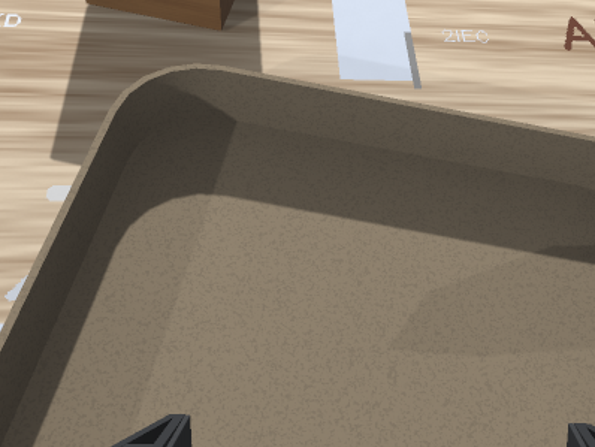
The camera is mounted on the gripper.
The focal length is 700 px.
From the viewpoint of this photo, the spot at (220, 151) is 24.9 cm away.
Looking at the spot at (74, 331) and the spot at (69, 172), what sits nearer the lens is the spot at (74, 331).
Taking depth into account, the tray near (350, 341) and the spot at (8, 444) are 9.5 cm apart.
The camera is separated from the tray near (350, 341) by 20.9 cm.
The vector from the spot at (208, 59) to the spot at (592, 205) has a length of 15.6 cm.
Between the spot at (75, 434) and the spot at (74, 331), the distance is 3.1 cm.
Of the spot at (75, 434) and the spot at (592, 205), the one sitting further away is the spot at (592, 205).
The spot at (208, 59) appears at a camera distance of 27.9 cm.
